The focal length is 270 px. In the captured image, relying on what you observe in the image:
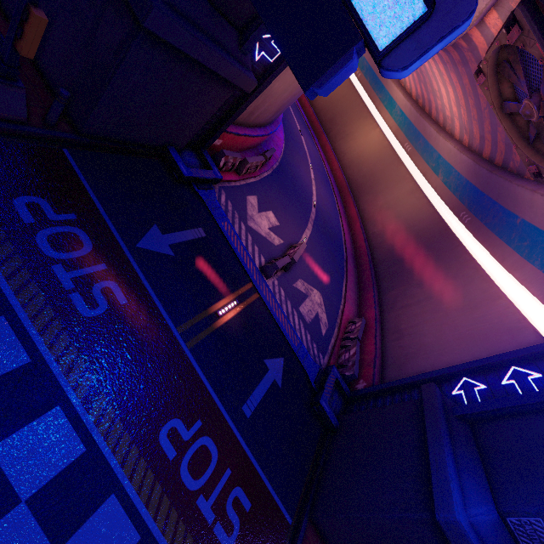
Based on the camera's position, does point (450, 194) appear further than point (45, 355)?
Yes

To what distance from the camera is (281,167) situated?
69.0ft

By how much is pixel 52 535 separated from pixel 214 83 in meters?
10.8

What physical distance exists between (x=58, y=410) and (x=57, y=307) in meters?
1.90

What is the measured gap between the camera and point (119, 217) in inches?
294

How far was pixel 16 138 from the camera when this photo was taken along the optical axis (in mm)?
6270

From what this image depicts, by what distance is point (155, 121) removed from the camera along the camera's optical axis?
8531mm

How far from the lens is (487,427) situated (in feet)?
25.0

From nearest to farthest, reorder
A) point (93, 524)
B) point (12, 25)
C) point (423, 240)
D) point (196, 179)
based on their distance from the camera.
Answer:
point (93, 524) → point (12, 25) → point (196, 179) → point (423, 240)

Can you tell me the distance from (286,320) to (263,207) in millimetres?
6730

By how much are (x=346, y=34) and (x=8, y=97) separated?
711cm

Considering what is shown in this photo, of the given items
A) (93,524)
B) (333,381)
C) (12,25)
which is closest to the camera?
(93,524)

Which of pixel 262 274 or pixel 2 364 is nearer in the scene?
pixel 2 364

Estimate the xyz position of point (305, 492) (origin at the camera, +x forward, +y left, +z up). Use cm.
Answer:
(817, -101, -663)

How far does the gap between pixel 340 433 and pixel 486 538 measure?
473cm

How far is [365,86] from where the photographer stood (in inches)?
1468

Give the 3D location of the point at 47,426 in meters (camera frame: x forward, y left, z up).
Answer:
(4.51, 3.73, -2.56)

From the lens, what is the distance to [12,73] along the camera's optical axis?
5609mm

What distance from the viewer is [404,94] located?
1195 inches

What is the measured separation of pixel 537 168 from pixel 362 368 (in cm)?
1156

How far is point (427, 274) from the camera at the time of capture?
1875cm

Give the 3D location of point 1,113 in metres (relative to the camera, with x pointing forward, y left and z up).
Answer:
(5.93, 5.90, 3.45)

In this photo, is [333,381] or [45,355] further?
[333,381]
